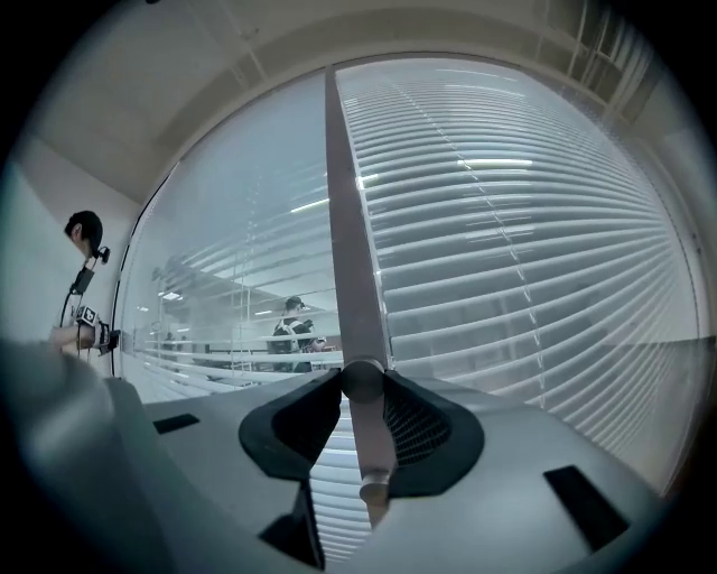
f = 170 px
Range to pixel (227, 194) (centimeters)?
26.4 centimeters
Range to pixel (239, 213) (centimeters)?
23.3 centimeters
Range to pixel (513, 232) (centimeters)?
12.8 centimeters
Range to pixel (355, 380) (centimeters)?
10.9 centimeters
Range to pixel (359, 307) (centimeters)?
13.0 centimeters
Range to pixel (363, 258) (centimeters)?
14.1 centimeters
